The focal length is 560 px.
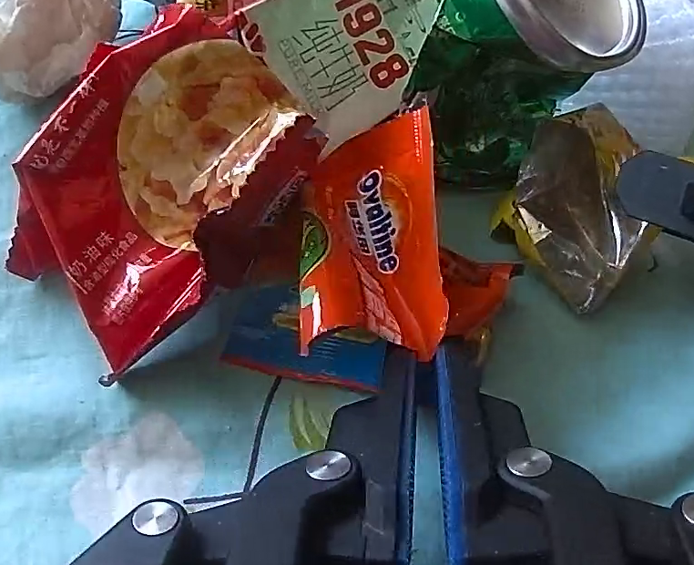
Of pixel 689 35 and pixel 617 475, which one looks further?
pixel 689 35

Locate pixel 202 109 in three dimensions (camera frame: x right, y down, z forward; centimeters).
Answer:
(-3.5, -4.0, 12.8)

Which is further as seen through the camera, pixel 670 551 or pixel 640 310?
pixel 640 310

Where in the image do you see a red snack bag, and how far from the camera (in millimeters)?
(142, 181), 127 millimeters

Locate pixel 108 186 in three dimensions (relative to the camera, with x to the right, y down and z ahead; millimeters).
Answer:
(-59, -22, 127)

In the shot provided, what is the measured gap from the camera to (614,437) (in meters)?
0.135

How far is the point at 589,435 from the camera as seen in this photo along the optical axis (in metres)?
0.135

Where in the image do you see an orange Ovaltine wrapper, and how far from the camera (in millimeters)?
(374, 245), 124 millimeters

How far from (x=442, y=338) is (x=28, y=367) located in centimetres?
10.0

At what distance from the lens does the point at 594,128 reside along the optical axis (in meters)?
0.145

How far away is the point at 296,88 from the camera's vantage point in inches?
5.65

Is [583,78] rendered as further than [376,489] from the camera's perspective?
Yes

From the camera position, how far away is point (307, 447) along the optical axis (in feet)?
0.411

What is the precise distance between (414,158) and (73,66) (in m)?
0.121

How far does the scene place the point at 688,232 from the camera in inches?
4.71

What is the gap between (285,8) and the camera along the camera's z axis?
5.45 inches

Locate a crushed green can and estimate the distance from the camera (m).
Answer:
(525, 26), 0.119 m

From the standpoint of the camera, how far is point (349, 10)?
149 millimetres

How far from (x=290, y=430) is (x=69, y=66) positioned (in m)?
0.133

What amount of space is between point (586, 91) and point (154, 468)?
17.3 centimetres
